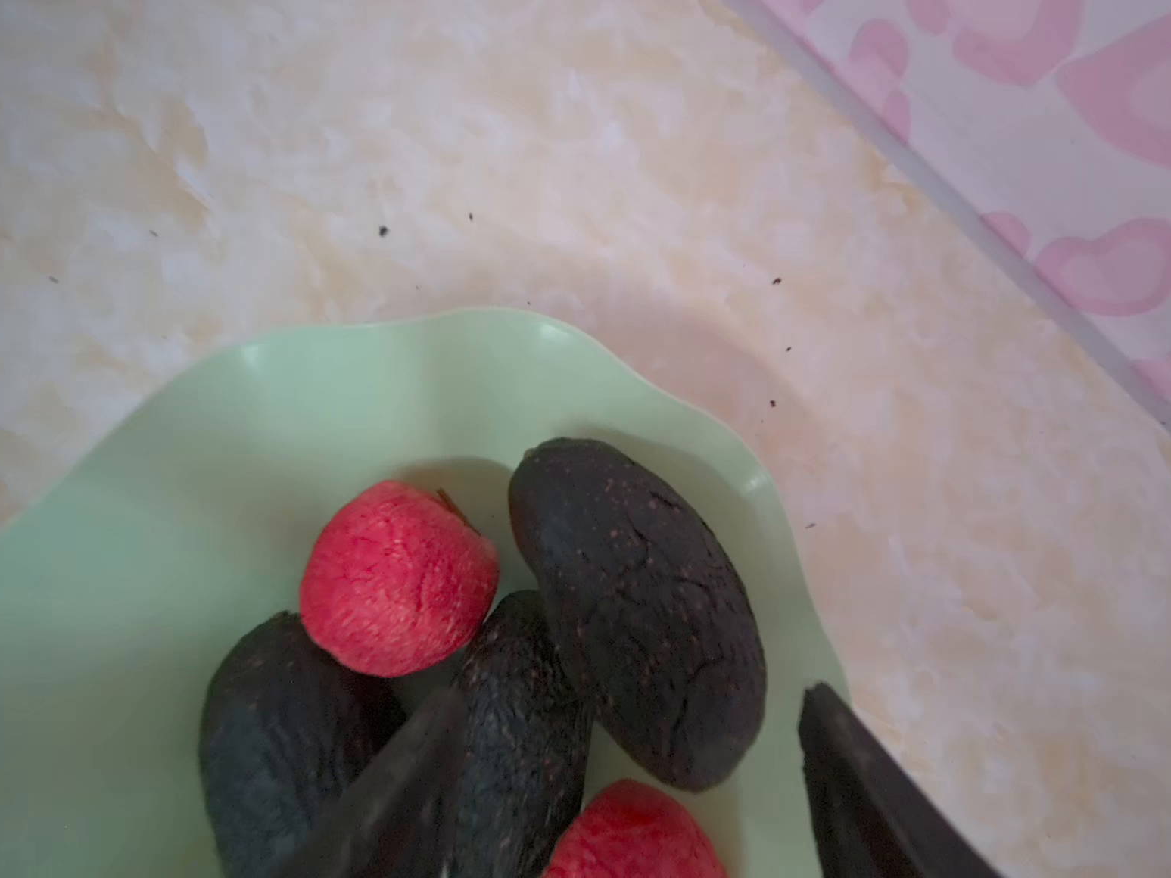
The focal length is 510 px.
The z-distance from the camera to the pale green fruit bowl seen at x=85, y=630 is 5.0 inches.
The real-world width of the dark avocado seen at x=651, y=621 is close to 2.0 inches.
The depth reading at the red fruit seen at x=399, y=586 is 5.4 inches.
